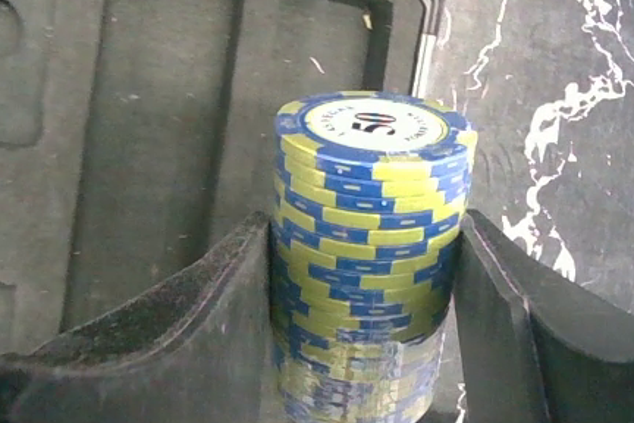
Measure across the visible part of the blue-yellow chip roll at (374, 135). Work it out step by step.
Physical size ≈ 3.9 cm
Edge pixels: (278, 135), (476, 135)
Size in the image = 476 - 278 = 198 px
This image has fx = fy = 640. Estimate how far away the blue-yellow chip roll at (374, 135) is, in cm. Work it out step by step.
Distance = focal length × physical size / size in the image = 640 × 3.9 / 198 = 12.6 cm
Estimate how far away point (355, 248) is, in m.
0.119
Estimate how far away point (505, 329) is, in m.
0.090
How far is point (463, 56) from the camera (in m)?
0.287
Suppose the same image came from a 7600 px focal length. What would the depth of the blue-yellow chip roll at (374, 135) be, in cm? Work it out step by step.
Distance = focal length × physical size / size in the image = 7600 × 3.9 / 198 = 149.7 cm
